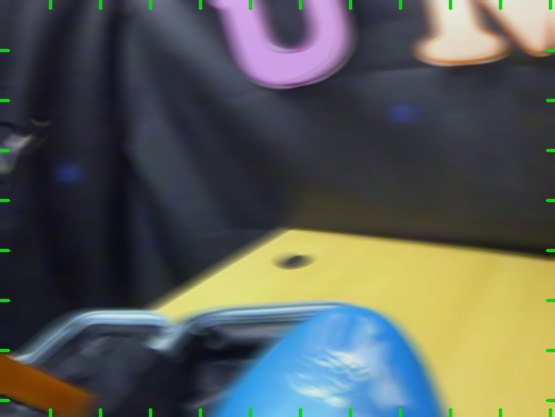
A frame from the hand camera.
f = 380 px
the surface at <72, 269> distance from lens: 0.906 meters
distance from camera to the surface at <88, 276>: 0.932 meters
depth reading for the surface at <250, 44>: 0.678 meters
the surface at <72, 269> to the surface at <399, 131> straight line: 0.884 meters
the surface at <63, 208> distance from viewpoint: 0.881 meters
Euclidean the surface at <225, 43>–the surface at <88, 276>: 0.746 meters
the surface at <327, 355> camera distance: 0.074 meters
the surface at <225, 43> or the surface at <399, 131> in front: the surface at <399, 131>
